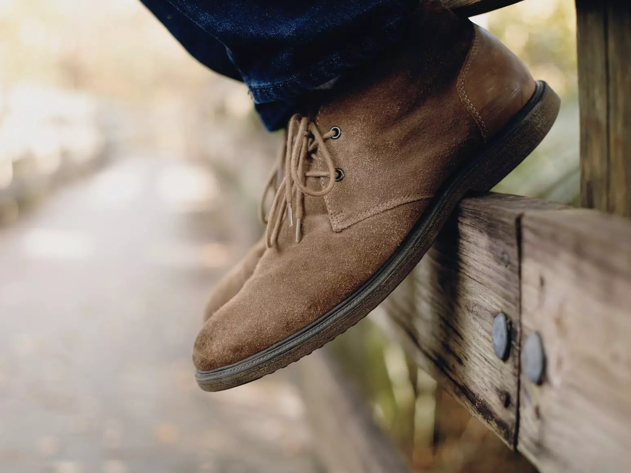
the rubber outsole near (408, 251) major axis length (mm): 308
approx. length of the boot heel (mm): 87
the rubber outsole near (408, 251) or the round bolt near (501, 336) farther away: rubber outsole
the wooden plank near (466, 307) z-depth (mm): 610
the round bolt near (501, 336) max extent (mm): 27
